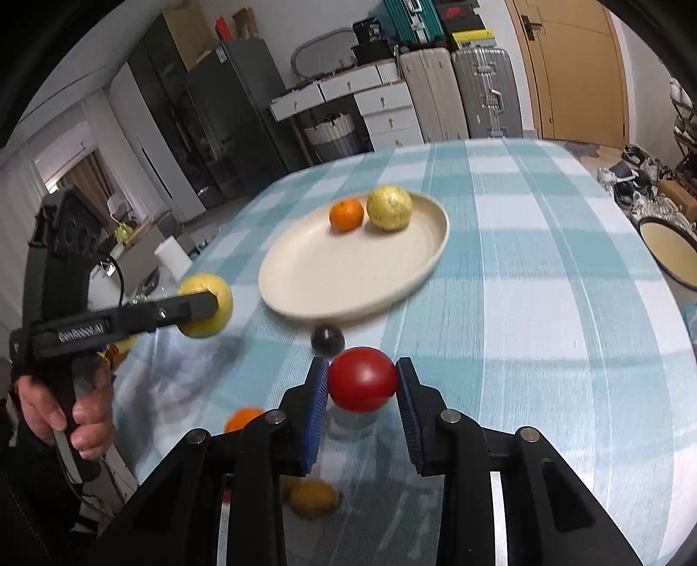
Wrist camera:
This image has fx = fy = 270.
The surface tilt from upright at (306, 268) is 88 degrees.
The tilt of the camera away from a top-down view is 51 degrees.
